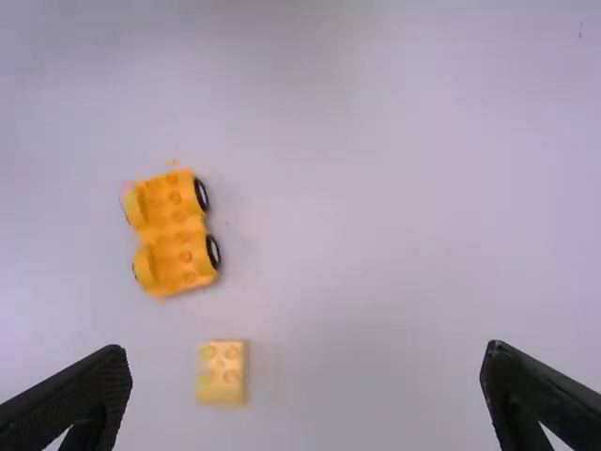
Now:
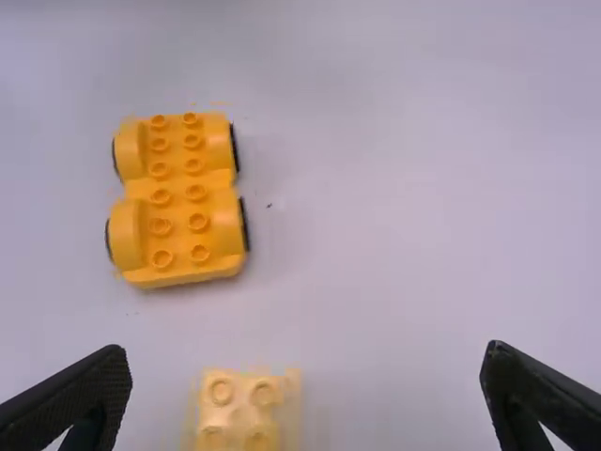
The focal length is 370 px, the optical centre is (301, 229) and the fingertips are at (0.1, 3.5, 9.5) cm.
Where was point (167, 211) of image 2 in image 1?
[166, 250]
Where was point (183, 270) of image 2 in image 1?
[181, 286]
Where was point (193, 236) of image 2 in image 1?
[183, 265]
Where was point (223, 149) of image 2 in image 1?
[193, 201]
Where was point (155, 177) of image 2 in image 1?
[155, 226]
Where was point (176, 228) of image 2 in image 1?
[172, 261]
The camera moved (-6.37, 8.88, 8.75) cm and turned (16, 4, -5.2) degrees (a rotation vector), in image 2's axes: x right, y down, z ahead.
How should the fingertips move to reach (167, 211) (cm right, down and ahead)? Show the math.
In image 1: (166, 250)
Lens distortion: small
Without the rotation = (166, 250) rotated by (-16, -4, 5.2) degrees = (121, 345)
Disparity in y = 345 - 211 = 134 px
Pixels from centre = 345 - 229 = 116 px
Depth = (focal length * move down - pixels from centre * move ahead) / disparity = (370 * 8.88 - 116 * 8.75) / 134 = (3285.6 - 1015) / 134 = 2270.6 / 134 = 16.9 cm
Right of the camera = (x - centre x) * depth / focal length = (167 - 301) * 16.9 / 370 = -6.1 cm
Down from the camera = (y - centre y) * depth / focal length = (211 - 229) * 16.9 / 370 = -0.8 cm
From the fingertips = (right, down, depth) - fingertips = (-6.1, -0.8, 16.9) - (0.1, 3.5, 9.5) = (-6.2, -4.3, 7.4) cm
Between the fingers? no
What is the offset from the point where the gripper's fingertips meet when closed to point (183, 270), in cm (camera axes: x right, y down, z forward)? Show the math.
In image 1: (181, 286)
Lens distortion: small
Without the rotation = (181, 286) rotated by (-16, -4, 5.2) degrees = (130, 389)
Disparity in y = 389 - 270 = 119 px
Pixels from centre = 389 - 229 = 160 px
Depth = (focal length * move down - pixels from centre * move ahead) / disparity = (370 * 8.88 - 160 * 8.75) / 119 = (3285.6 - 1400) / 119 = 1885.6 / 119 = 15.8 cm
Right of the camera = (x - centre x) * depth / focal length = (183 - 301) * 15.8 / 370 = -5.0 cm
Down from the camera = (y - centre y) * depth / focal length = (270 - 229) * 15.8 / 370 = 1.8 cm
From the fingertips = (right, down, depth) - fingertips = (-5.0, 1.8, 15.8) - (0.1, 3.5, 9.5) = (-5.1, -1.7, 6.3) cm
Between the fingers? no
